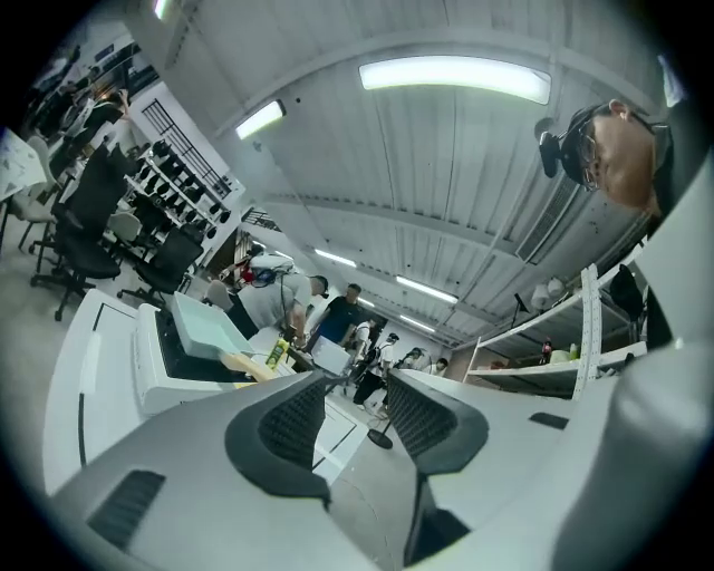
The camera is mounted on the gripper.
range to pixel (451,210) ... 1.79 m
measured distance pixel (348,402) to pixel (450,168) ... 3.76 m
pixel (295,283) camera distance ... 1.47 m
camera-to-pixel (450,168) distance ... 1.36 m
